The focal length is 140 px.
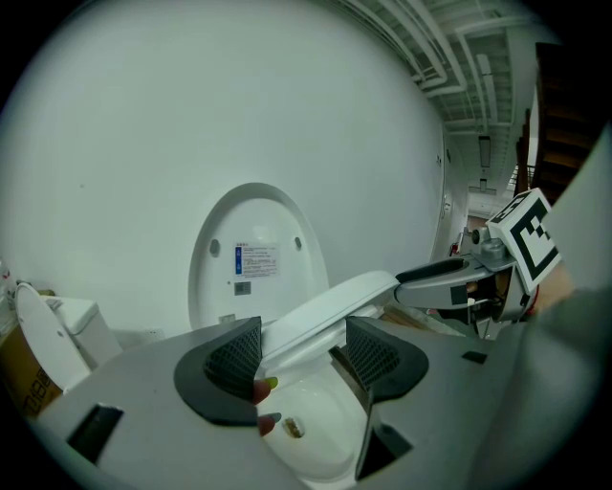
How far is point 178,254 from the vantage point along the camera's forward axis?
1.271 ft

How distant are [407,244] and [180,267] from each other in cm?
148.0

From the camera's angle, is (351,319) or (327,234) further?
(327,234)

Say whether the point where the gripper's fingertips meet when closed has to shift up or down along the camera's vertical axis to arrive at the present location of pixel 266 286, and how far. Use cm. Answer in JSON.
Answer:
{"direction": "down", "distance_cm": 7.8}

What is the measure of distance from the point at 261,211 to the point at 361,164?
57.7 cm

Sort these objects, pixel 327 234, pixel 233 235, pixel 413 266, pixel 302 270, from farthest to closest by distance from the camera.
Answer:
pixel 413 266 > pixel 327 234 > pixel 302 270 > pixel 233 235

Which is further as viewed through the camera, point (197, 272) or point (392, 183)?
point (392, 183)

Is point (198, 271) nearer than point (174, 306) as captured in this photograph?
Yes

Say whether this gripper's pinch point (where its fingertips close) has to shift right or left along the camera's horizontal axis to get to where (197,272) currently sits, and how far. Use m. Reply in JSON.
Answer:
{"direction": "left", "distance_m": 0.283}

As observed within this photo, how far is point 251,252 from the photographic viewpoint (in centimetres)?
42.0

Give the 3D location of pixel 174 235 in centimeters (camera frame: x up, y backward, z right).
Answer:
(3.2, -37.2, -41.7)

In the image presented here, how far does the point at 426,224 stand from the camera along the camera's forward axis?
3.999 ft

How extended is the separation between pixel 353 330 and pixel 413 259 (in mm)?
1556

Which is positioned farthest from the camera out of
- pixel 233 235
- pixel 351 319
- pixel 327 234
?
pixel 327 234

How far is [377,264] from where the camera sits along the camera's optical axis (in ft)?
2.999

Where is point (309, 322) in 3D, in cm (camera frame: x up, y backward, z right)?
(-5.3, -9.4, 0.3)

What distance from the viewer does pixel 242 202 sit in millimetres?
402

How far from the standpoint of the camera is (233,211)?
0.389 meters

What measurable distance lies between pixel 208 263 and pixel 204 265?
0.014m

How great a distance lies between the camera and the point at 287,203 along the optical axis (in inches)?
18.31

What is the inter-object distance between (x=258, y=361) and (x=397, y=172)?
3.752 ft

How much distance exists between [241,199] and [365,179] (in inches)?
24.70

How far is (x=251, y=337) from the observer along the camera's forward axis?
7.4 cm

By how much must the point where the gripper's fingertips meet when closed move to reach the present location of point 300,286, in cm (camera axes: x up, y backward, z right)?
(-9.5, -40.3, -2.2)

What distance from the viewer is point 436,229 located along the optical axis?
1440 millimetres

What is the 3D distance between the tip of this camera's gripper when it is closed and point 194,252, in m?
0.326

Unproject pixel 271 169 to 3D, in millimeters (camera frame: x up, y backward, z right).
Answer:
(270, -472, -119)
